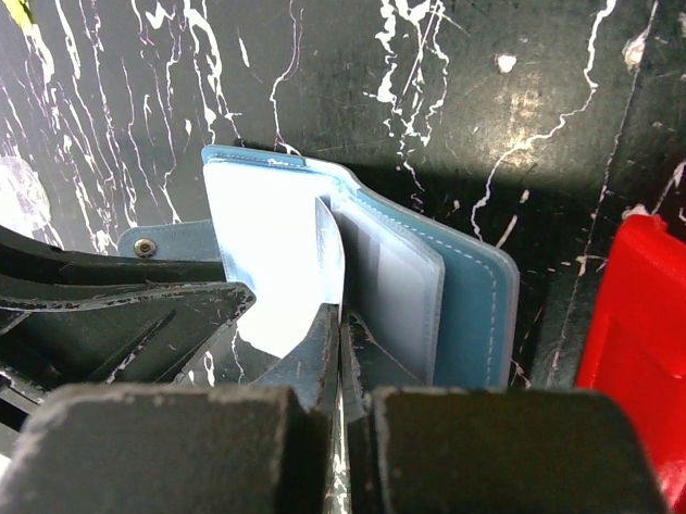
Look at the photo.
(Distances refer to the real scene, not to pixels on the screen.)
[INFO] the point at [488, 83] to the point at [650, 161] dist: 0.04m
[INFO] camera range to the point at [650, 161]: 0.09m
[INFO] more distant of the point at [488, 83] / the point at [178, 103]: The point at [178, 103]
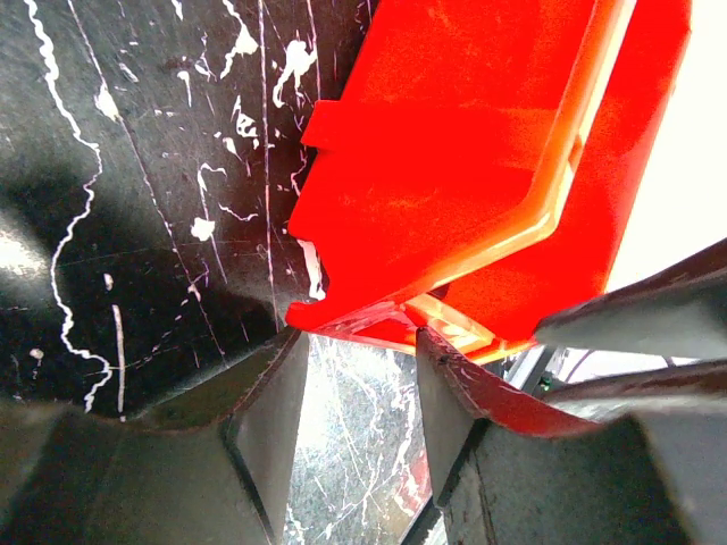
[INFO] the point at [299, 404] to the point at [282, 148] dist: 0.08m
[INFO] camera range to the point at [429, 234]: 0.11m
[INFO] more distant of the point at [456, 333] / the point at [282, 148]: The point at [456, 333]
